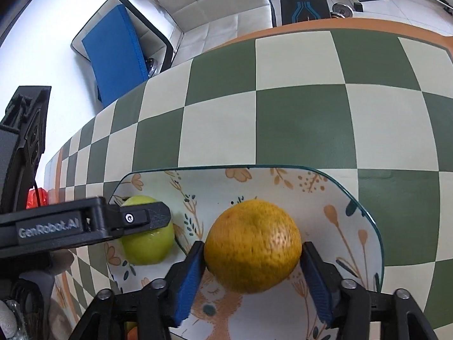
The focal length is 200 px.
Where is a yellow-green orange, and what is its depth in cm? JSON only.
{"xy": [253, 245], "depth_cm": 8.7}
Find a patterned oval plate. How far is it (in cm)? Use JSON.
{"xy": [276, 328], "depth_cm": 13.2}
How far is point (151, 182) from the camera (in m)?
0.164
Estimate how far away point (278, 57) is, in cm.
15.2
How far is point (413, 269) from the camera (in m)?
0.108
